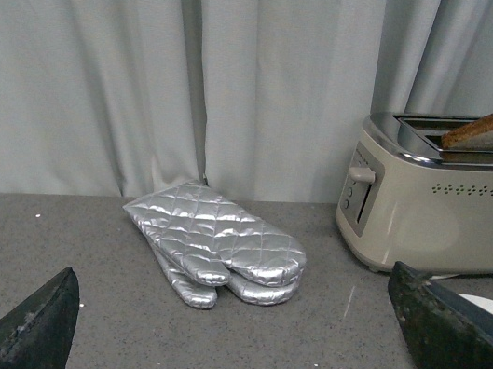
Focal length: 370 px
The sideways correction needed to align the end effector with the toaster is 0.26 meters to the right.
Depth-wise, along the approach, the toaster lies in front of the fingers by 0.31 meters.
